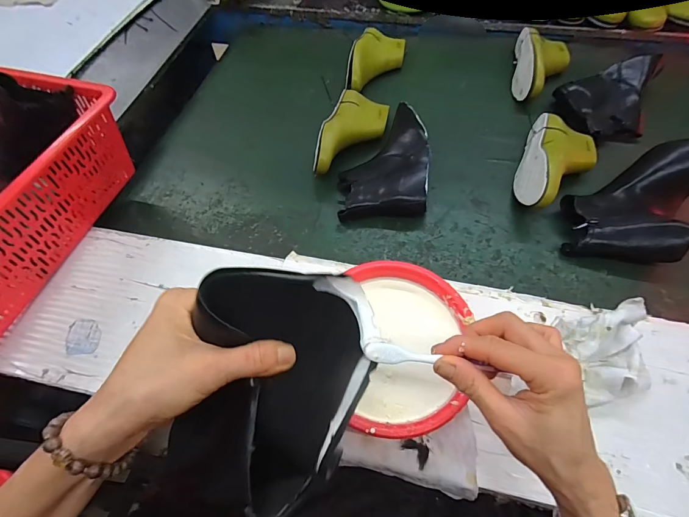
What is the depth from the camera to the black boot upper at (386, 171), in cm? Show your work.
Opposite edges: (403, 101), (403, 217)
Actual size parallel to the image plane ≈ 20.8 cm
Apparent size = 217 - 101 = 116 px
Focal length ≈ 360 px
Distance from the camera = focal length · actual size / apparent size = 360 · 20.8 / 116 = 64.6 cm
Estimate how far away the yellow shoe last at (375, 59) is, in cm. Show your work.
Opposite edges: (376, 29), (359, 92)
Actual size parallel to the image plane ≈ 14.7 cm
Apparent size = √((376 - 359)² + (92 - 29)²) = 65 px
Distance from the camera = focal length · actual size / apparent size = 360 · 14.7 / 65 = 81.4 cm
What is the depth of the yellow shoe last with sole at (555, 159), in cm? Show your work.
Opposite edges: (572, 129), (524, 205)
Actual size parallel to the image plane ≈ 15.3 cm
Apparent size = √((572 - 524)² + (205 - 129)²) = 90 px
Distance from the camera = focal length · actual size / apparent size = 360 · 15.3 / 90 = 61.2 cm
